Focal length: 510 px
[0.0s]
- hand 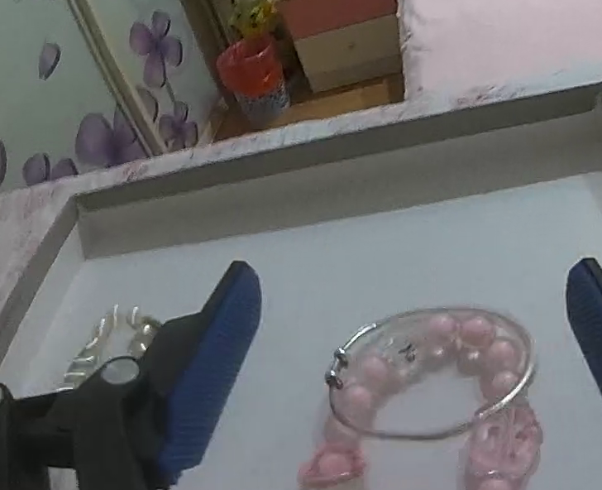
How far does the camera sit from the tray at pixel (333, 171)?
The camera is 10.0 in from the tray at pixel (333, 171).
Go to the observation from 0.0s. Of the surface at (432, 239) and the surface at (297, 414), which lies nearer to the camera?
The surface at (297, 414), I think.
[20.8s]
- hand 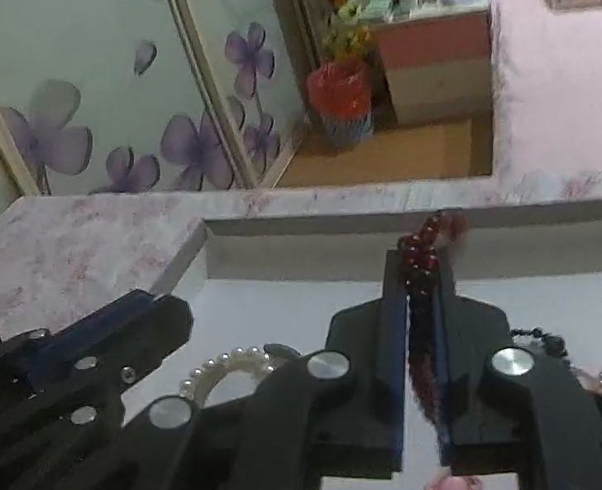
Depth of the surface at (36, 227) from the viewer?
Looks like 21.2 in.
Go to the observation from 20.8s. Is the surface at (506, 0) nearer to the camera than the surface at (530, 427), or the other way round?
The surface at (530, 427), it seems.
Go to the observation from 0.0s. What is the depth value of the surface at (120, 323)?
Approximately 10.2 in.
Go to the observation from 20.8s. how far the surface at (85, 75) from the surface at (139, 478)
That's roughly 51.0 in.
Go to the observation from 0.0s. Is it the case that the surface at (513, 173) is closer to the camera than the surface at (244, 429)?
No
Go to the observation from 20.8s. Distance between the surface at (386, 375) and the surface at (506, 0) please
About 74.2 in, straight-line.
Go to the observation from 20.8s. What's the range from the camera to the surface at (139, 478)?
The depth is 2.5 in.
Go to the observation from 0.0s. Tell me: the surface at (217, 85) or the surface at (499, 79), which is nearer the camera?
Looks like the surface at (499, 79).
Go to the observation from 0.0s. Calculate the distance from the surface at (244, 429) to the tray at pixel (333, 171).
About 5.3 in apart.
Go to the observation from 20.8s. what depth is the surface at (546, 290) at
It's about 10.0 in away.
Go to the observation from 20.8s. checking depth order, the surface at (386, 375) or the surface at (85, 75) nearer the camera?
The surface at (386, 375), by the look of it.
